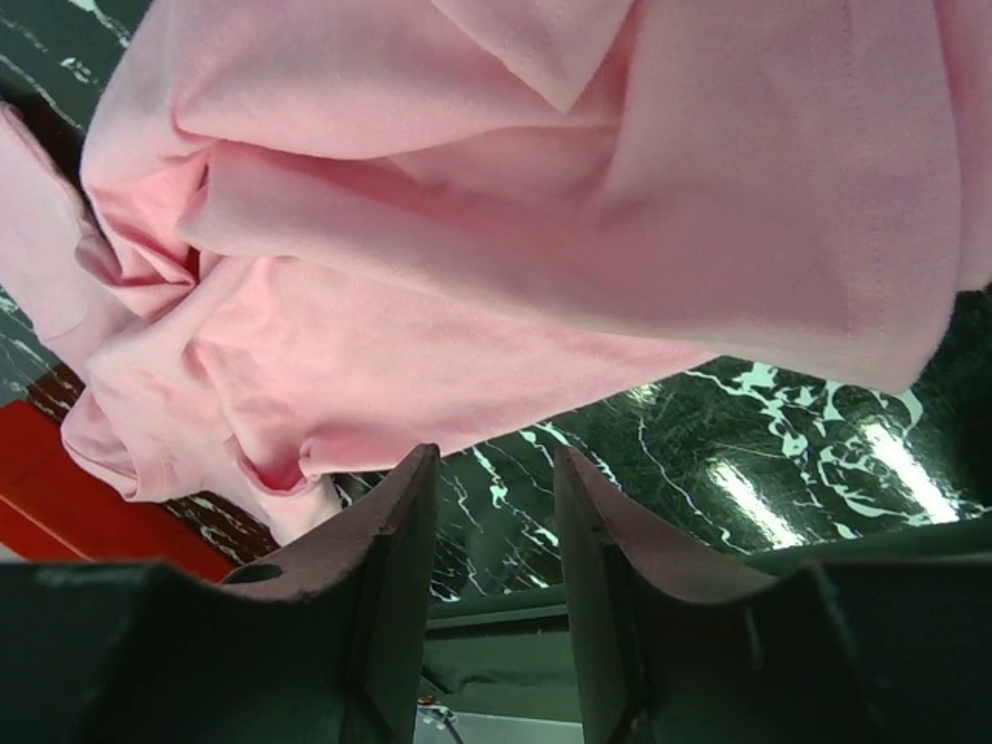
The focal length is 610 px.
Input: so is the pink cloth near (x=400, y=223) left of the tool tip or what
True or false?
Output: True
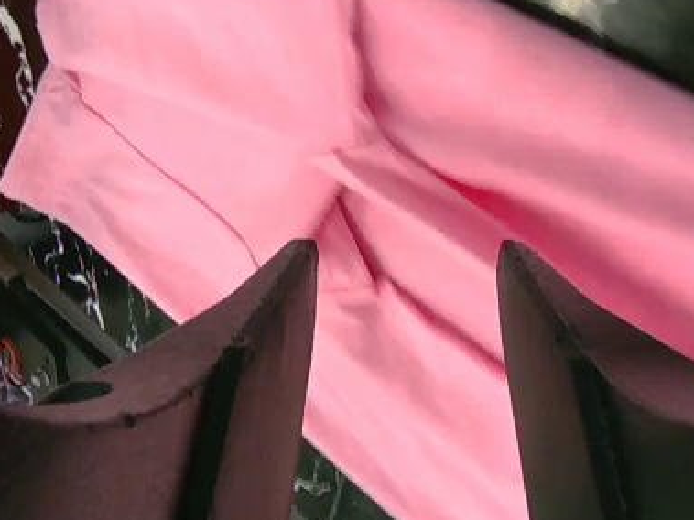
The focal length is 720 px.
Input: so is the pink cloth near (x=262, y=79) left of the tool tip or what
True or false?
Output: True
